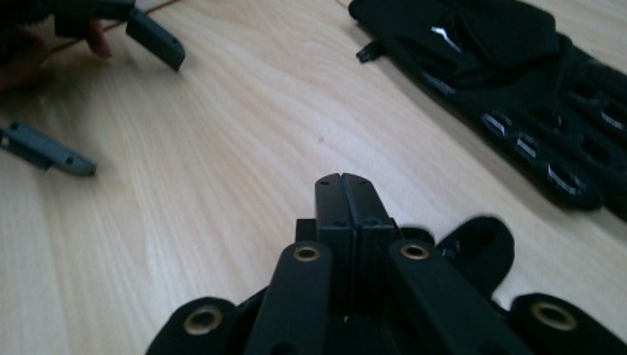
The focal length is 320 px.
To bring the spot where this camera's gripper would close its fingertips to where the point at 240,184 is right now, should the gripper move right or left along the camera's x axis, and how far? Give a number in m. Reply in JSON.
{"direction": "left", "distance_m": 0.049}

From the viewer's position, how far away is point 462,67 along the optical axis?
0.196 metres

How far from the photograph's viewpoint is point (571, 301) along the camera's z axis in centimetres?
13.3

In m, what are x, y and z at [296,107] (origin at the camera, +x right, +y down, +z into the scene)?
(-0.010, -0.044, 0.204)

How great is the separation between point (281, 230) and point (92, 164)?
4.26 inches

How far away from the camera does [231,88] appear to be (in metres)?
0.218

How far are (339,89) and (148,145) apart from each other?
125 mm

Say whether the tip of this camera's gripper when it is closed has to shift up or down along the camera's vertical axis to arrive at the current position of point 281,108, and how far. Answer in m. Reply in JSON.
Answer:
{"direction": "up", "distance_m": 0.050}

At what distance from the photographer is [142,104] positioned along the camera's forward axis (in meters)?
0.218

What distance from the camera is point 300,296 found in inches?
2.19

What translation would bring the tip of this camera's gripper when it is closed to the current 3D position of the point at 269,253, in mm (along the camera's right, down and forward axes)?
(-30, 30, 42)

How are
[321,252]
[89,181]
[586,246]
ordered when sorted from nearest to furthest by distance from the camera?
[321,252], [586,246], [89,181]

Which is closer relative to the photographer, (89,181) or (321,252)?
(321,252)

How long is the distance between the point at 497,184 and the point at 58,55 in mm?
330

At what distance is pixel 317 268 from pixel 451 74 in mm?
171

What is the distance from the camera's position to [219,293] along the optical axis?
0.480 feet

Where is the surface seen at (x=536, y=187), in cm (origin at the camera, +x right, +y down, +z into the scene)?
(11.3, 0.5, 16.2)

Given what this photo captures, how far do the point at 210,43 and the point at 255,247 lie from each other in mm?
173

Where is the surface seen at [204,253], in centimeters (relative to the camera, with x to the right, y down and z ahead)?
(-5.3, 3.7, 15.7)

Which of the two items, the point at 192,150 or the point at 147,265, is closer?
the point at 147,265

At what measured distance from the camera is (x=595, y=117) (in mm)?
154

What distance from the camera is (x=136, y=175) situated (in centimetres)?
18.5

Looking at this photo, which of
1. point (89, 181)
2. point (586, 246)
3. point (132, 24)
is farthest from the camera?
point (132, 24)

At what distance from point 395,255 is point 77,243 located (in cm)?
17.1

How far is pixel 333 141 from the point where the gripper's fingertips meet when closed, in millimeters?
79

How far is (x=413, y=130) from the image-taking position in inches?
7.35

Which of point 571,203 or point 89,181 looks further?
point 89,181
